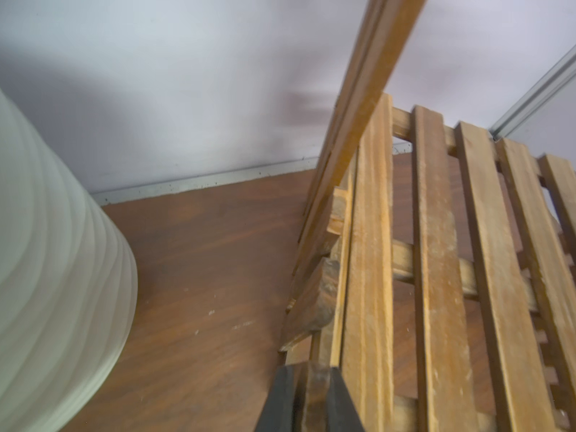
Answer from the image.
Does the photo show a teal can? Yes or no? no
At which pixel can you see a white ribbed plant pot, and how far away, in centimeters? 35,262, 10.2cm
